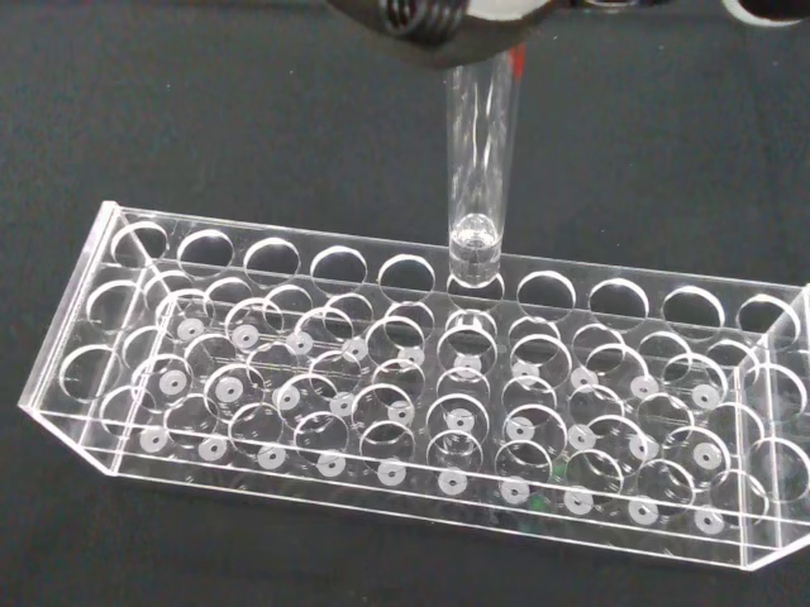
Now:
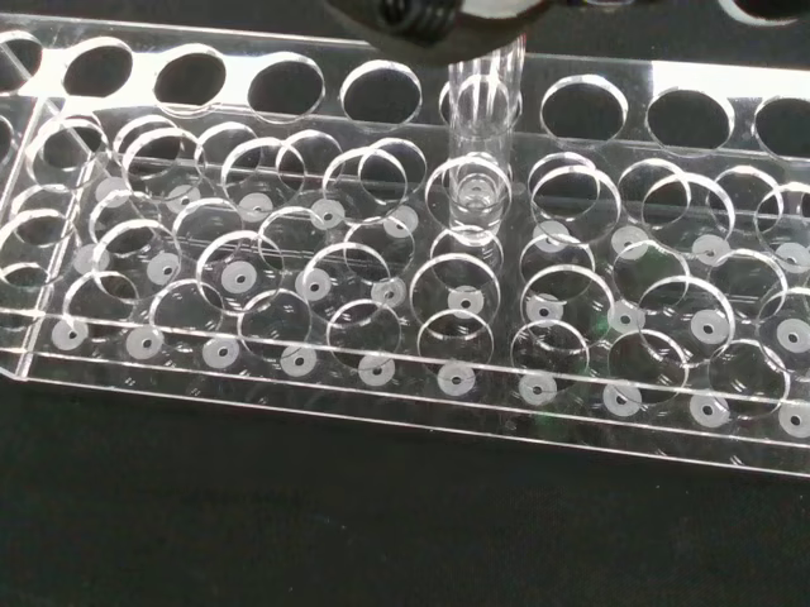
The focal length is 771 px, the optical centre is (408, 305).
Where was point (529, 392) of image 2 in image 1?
[508, 494]
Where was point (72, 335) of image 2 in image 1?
[155, 441]
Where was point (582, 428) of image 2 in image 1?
[548, 522]
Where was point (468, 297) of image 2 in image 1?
[462, 419]
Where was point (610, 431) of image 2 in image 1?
[569, 526]
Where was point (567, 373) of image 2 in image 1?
[536, 481]
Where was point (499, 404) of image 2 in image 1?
[485, 502]
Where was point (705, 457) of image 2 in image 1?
[642, 547]
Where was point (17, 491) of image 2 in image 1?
[108, 564]
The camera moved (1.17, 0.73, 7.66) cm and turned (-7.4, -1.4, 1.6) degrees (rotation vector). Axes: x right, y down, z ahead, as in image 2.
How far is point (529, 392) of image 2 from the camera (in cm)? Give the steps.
In image 1: (508, 494)
Lens distortion: small
Corrected for the turn = (508, 494) rotated by (7.4, 1.4, -1.6) degrees = (529, 389)
Disparity in y = 389 − 392 = -3 px, too small to triangulate
Estimated depth ≈ 22.8 cm
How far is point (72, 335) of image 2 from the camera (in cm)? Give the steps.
In image 1: (155, 441)
Lens distortion: small
Corrected for the turn = (155, 441) rotated by (7.4, 1.4, -1.6) degrees = (182, 346)
Disparity in x = 182 − 72 = 110 px
Pixels from centre = 182 − 408 = -226 px
Depth = (focal length × move right − pixels from centre × move ahead) ÷ disparity = (771 × 1.17 − (-226) × 7.66) ÷ 110 = (902.07 − (-1731.16)) ÷ 110 = 2633.23 ÷ 110 = 23.9 cm
